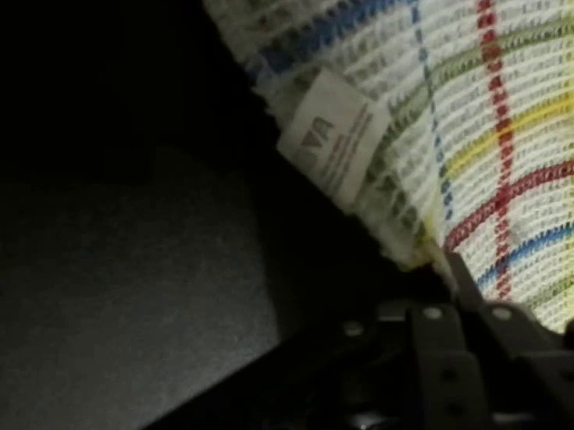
Give me the depth of the pale printed label at (336, 135).
approx. 14.8 centimetres
What is the direct line distance between the pale printed label at (336, 135) and the spot at (7, 244)?
approx. 8.2 centimetres
What's the range from the camera to the spot at (201, 324)?
approx. 16.5 centimetres
What is the distance between the camera and the spot at (98, 193)?
approx. 14.4 centimetres
What is the direct line distance between the spot at (57, 229) and the spot at (201, 324)?
approx. 4.8 centimetres
Along the camera's optical axis, how much farther is the spot at (207, 318) than the spot at (57, 229)?
approx. 2.5 centimetres
